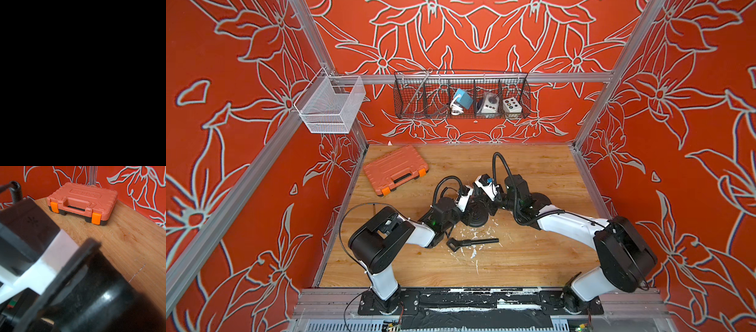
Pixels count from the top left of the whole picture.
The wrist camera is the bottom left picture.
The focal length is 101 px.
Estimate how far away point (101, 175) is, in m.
0.60
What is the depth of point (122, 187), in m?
0.52
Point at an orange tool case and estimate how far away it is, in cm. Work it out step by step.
Position in the image: (81, 201)
Opposite edges: (52, 193), (112, 209)
Size in pixels = √((112 − 52)² + (209 − 193)²) = 62 px
Real size ≈ 27.0 cm
Depth = focal length × real size / size in pixels = 101 × 27.0 / 62 = 44.0 cm
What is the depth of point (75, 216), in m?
0.44
